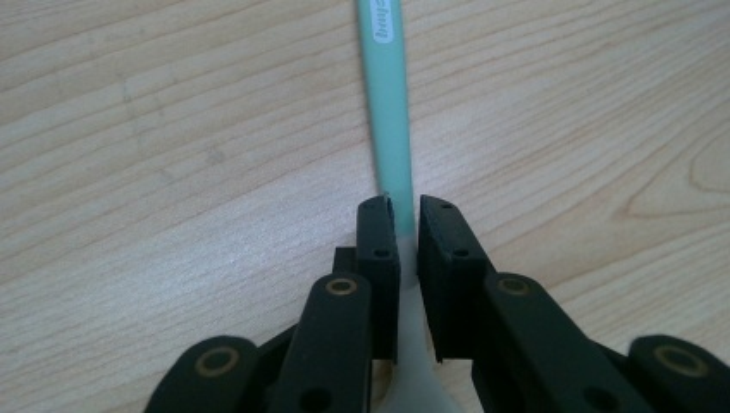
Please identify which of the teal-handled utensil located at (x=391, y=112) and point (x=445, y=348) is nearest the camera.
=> point (x=445, y=348)
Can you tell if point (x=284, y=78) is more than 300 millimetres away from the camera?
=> nope
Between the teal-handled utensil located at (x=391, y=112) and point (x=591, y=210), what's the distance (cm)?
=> approx. 7.4 centimetres
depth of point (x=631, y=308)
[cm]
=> approx. 11.5 centimetres
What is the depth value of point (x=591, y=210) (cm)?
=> approx. 12.3 centimetres
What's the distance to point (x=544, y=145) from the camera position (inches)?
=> approx. 5.0 inches
